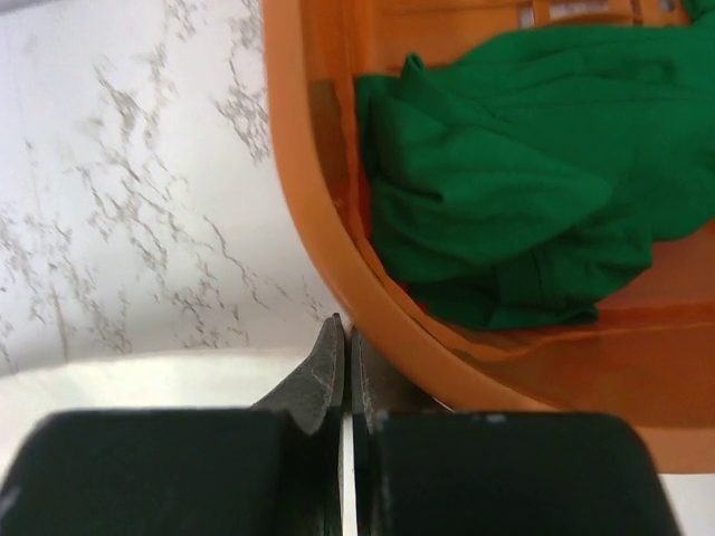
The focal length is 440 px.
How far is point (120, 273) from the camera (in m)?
0.276
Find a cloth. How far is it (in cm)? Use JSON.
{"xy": [532, 164], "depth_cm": 17.6}
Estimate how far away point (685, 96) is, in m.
0.190
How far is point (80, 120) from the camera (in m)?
0.282
